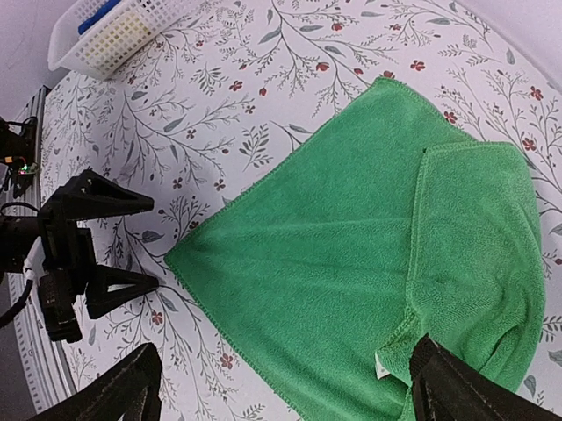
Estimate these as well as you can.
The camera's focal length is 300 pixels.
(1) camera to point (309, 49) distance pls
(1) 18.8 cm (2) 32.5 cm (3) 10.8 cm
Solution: 2
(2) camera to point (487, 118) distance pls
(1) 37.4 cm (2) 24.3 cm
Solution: 2
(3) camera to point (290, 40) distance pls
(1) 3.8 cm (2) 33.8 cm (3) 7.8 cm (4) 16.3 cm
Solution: 2
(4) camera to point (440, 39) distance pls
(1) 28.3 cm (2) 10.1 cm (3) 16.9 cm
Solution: 1
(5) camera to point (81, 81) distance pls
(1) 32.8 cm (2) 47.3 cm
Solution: 2
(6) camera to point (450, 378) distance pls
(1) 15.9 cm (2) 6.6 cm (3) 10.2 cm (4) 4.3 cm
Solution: 2
